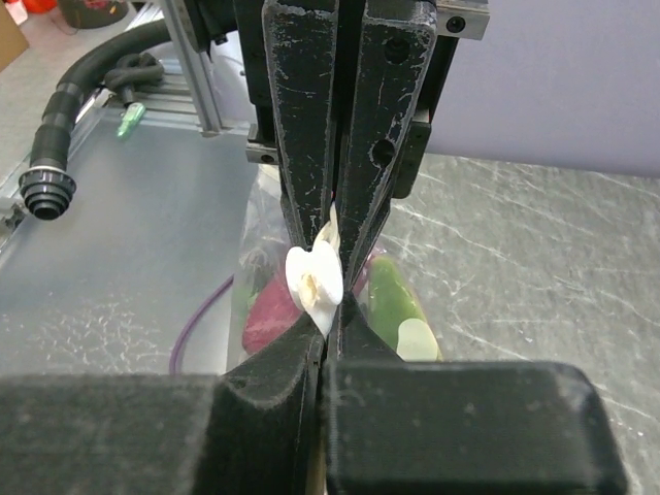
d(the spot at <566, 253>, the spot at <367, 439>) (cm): 65.4
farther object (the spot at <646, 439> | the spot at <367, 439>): spot at <646, 439>
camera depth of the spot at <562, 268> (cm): 58.4
